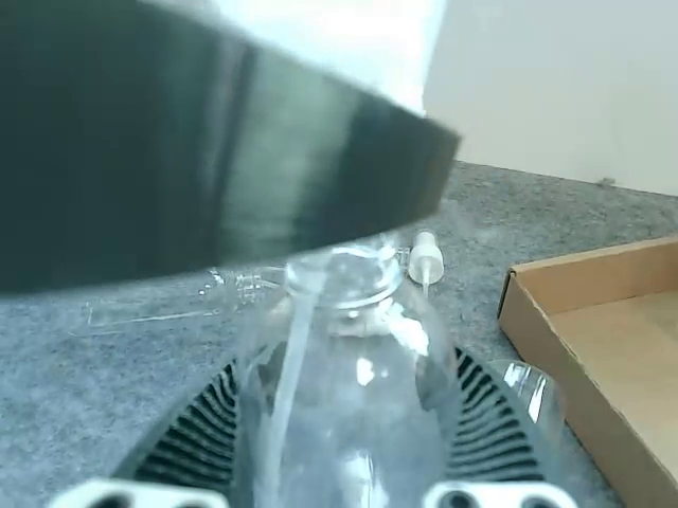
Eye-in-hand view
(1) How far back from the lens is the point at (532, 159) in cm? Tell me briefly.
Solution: 43.9 cm, roughly.
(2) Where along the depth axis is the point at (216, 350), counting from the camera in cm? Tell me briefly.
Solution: Roughly 27.5 cm from the viewpoint.
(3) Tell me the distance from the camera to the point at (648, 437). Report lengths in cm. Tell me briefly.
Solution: Its depth is about 22.5 cm.
